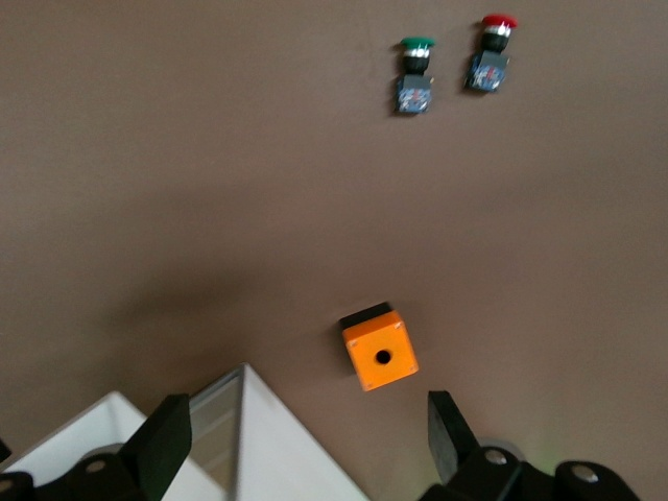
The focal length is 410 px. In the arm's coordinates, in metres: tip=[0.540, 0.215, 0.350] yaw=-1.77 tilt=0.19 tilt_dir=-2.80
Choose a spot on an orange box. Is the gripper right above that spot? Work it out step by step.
Orange box: pixel (377, 339)
Where the gripper would land: (295, 221)
Gap right in the picture ≈ 0.093 m
Gap up in the picture ≈ -0.140 m
Picture right, in the arm's axes = (cos(yaw), sin(yaw)) = (cos(-1.77), sin(-1.77)) = (-0.198, -0.980)
Picture up, in the arm's axes = (-sin(yaw), cos(yaw)) = (0.980, -0.198)
Move = gap right * picture right + gap up * picture up = 0.093 * (-0.198, -0.980) + (-0.140) * (0.980, -0.198) = (-0.156, -0.063) m
Target = tip + move = (0.540, 0.215) + (-0.156, -0.063) = (0.384, 0.152) m
Length of the move = sqrt((-0.156)^2 + (-0.063)^2) = 0.168 m
Lined up (within 0.02 m)? 0.168 >= 0.02, so no
